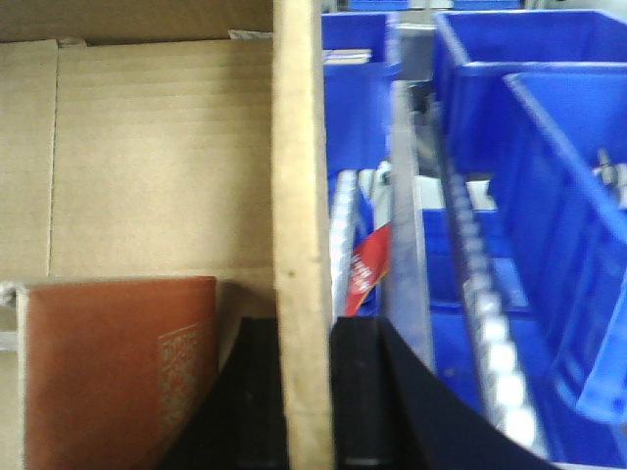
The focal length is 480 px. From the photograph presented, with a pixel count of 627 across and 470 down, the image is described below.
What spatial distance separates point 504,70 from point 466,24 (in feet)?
1.283

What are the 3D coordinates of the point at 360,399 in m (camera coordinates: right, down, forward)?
(0.008, 0.031, 0.083)

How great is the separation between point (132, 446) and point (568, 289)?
38.5 centimetres

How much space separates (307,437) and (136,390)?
0.086m

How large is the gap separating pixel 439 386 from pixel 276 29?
73mm

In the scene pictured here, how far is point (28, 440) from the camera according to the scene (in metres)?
0.103

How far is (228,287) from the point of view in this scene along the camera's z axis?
0.260 metres

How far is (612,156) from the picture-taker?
0.700 m

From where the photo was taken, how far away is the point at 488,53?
3.321 feet

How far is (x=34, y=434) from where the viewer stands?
0.343ft

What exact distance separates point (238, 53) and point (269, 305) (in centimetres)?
14.4

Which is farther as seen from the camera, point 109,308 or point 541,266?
point 541,266

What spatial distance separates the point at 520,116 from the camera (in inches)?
22.76

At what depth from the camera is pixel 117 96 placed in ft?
0.908

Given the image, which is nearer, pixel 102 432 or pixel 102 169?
pixel 102 432

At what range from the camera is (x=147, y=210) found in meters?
0.266

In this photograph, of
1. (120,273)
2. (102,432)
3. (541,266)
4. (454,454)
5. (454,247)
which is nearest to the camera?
(454,454)

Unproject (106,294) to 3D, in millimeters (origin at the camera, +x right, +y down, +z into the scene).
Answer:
(-55, 20, 128)

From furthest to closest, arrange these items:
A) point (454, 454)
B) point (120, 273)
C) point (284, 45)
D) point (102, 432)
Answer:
point (120, 273)
point (102, 432)
point (284, 45)
point (454, 454)

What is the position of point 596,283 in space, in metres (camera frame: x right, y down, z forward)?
(0.211, 0.048, 0.362)

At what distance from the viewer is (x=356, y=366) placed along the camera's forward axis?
91 mm

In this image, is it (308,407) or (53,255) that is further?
(53,255)

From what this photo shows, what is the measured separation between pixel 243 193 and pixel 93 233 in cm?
8.6
